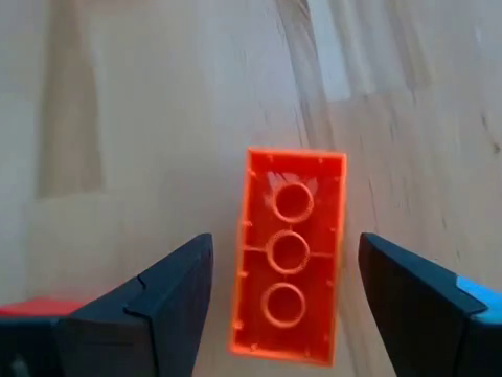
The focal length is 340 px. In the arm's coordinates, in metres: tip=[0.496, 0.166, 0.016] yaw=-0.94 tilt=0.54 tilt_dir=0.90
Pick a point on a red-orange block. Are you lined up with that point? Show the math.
Red-orange block: at (289, 269)
Spot straight below the gripper: (289, 246)
Error right in the picture ≈ 0.000 m
Error up in the picture ≈ -0.006 m
Picture right, in the arm's axes = (cos(yaw), sin(yaw)) = (cos(-0.94), sin(-0.94)) = (0.590, -0.808)
Picture up, in the arm's axes = (-sin(yaw), cos(yaw)) = (0.808, 0.590)
Move = error right · picture right + error up · picture up = 0.000 · (0.590, -0.808) + (-0.006) · (0.808, 0.590) = (-0.005, -0.004) m
Goal = tip + move = (0.496, 0.166) + (-0.005, -0.004) = (0.491, 0.162) m
Distance to move = √((-0.005)² + (-0.004)²) = 0.006 m
Lined up (within 0.02 m)? 0.006 < 0.02, so yes
